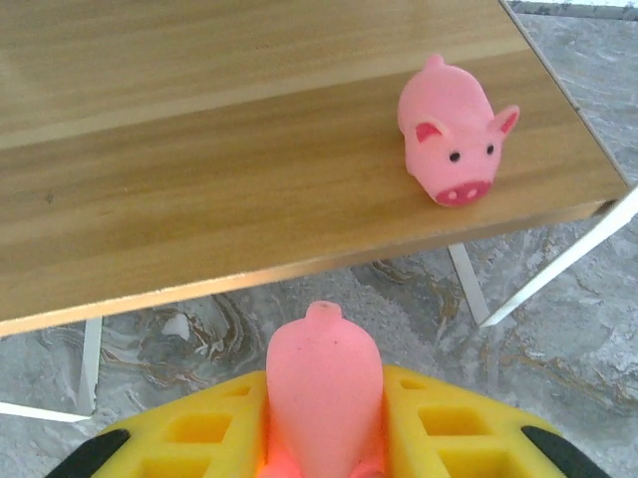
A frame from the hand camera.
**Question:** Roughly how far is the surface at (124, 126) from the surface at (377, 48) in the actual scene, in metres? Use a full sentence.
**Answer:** The vector from the surface at (124, 126) to the surface at (377, 48) has a length of 0.115 m.

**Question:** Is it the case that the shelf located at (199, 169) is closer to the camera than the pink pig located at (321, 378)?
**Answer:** No.

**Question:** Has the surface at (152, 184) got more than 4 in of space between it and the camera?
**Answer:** Yes.

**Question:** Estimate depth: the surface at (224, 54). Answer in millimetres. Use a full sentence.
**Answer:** The range from the camera to the surface at (224, 54) is 180 mm.

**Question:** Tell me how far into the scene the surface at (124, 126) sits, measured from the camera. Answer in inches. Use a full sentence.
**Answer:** In camera coordinates, the surface at (124, 126) has a depth of 6.4 in.

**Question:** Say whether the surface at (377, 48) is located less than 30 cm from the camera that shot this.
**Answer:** Yes.

